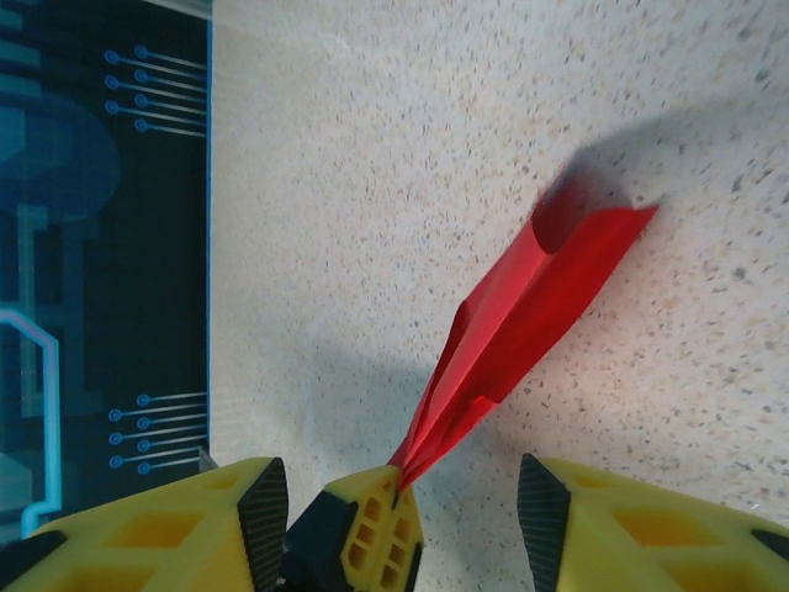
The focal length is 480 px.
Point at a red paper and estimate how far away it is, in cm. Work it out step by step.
Pixel: (557, 264)
Endpoints: (401, 468), (613, 187)
Apparent span = √((613 - 401)² + (468 - 187)²) = 352 px
Actual span ≈ 17.2 cm
Depth = focal length · actual span / apparent span = 480 · 17.2 / 352 = 23.5 cm
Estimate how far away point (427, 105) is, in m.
0.31
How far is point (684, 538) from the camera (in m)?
0.07
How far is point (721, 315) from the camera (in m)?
0.17
